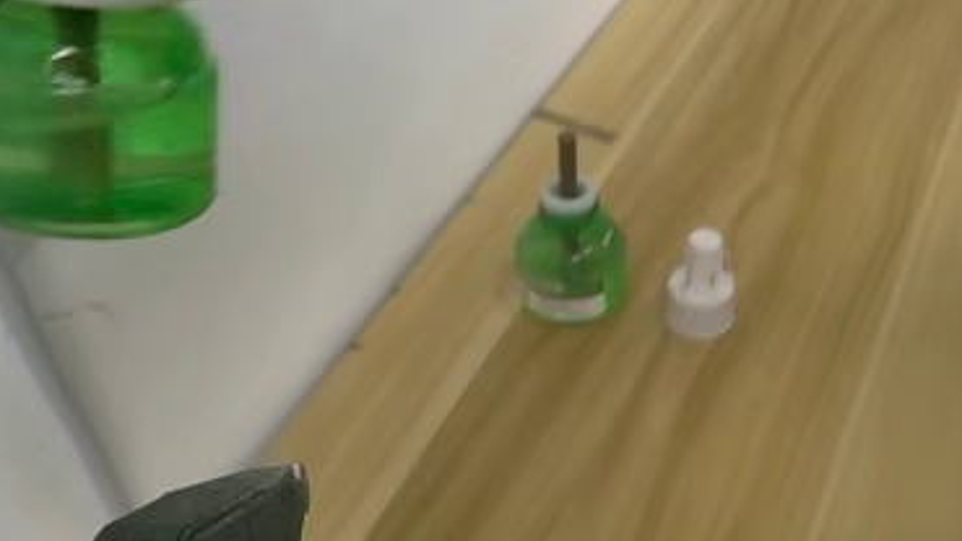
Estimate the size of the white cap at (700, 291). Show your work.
True size ≈ 4.4 cm
Edges: (700, 227), (700, 339)
Size in pixels = 339 − 227 = 112 px
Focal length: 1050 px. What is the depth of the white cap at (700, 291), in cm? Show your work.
Depth = focal length × true size / size in pixels = 1050 × 4.4 / 112 = 41.2 cm
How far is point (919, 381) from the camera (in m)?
0.390
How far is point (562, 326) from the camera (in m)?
0.427
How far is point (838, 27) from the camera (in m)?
0.566
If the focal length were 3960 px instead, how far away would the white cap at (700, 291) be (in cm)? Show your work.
Depth = focal length × true size / size in pixels = 3960 × 4.4 / 112 = 155.6 cm
